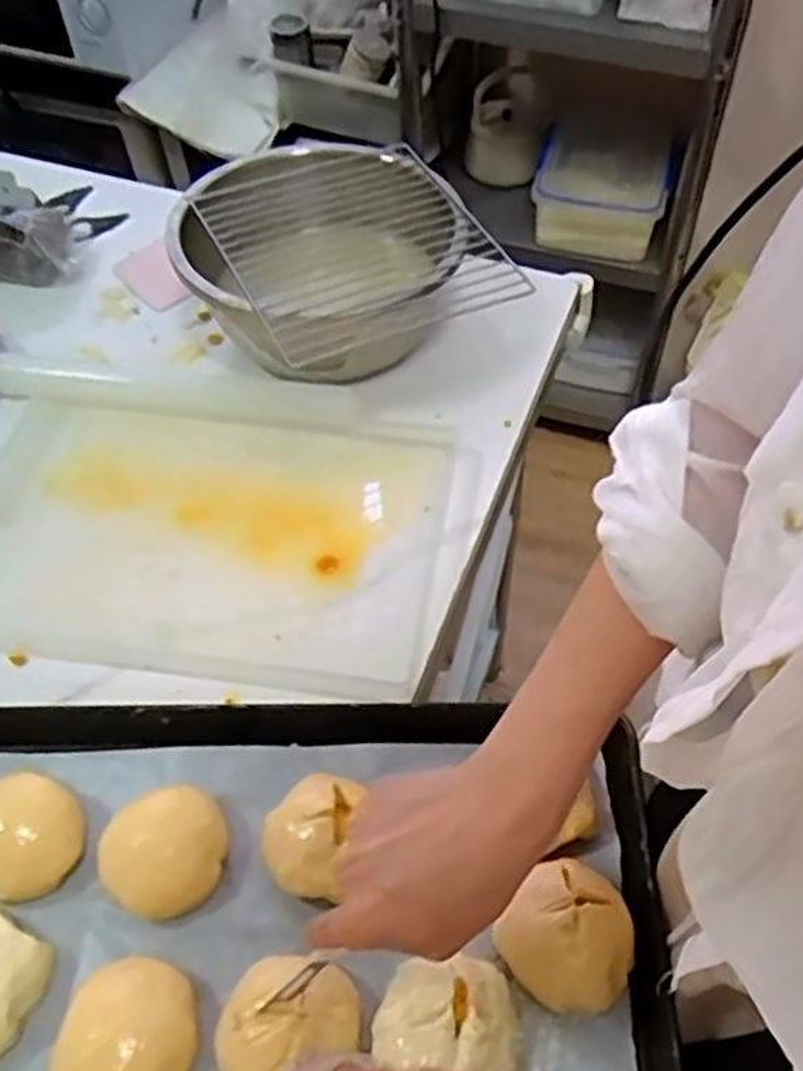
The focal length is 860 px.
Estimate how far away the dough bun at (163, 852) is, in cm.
50.5
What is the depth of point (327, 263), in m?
0.721
